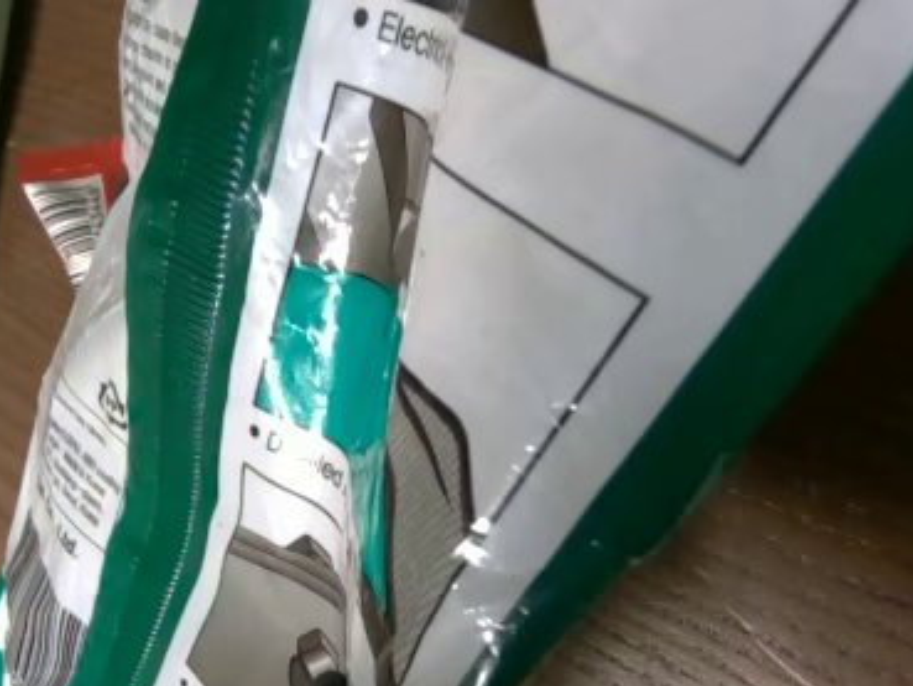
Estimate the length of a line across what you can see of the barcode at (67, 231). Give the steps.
Physical span ≈ 2.2 cm
Endpoints: (62, 182), (72, 280)
Span in the image = sqrt((72 - 62)^2 + (280 - 182)^2) = 99 px
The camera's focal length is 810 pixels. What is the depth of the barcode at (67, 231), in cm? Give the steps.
Depth = focal length * physical span / span in the image = 810 * 2.2 / 99 = 18.0 cm
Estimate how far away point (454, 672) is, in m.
0.080
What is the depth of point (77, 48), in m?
0.183
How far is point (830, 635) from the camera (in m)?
0.115
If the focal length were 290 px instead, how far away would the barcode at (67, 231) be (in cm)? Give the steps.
Depth = focal length * physical span / span in the image = 290 * 2.2 / 99 = 6.4 cm
